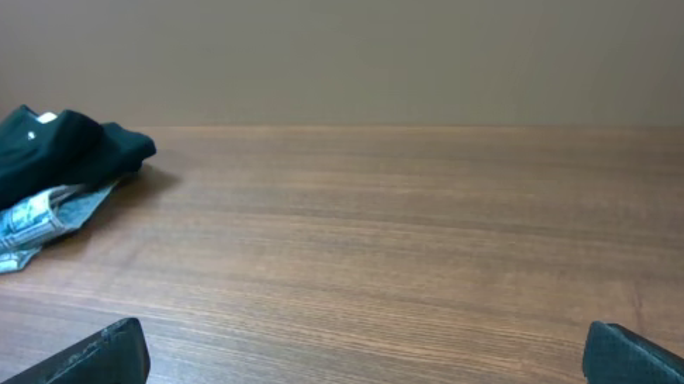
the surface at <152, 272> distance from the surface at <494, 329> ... 31 centimeters
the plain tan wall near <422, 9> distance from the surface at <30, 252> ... 51 centimeters
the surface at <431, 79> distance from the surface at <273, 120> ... 25 centimeters
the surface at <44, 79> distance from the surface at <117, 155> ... 40 centimeters
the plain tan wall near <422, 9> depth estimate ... 54 centimeters
